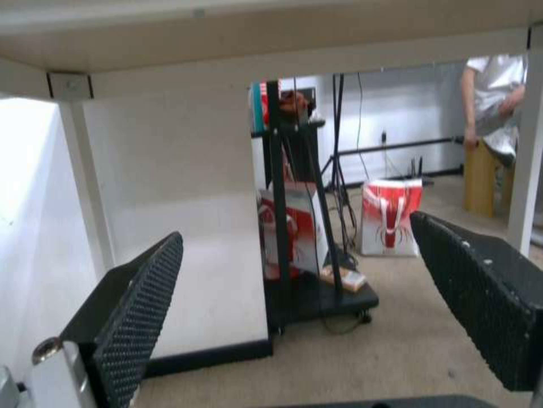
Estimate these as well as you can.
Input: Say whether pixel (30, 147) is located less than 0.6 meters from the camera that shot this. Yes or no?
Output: No.
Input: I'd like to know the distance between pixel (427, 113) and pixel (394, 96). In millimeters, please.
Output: ~420 millimeters.
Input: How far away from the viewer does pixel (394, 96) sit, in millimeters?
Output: ~2990 millimeters.
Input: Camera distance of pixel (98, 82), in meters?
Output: ~0.642 meters.
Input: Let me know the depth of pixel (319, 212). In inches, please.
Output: ~42.7 inches.
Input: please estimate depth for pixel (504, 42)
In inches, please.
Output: ~28.5 inches.
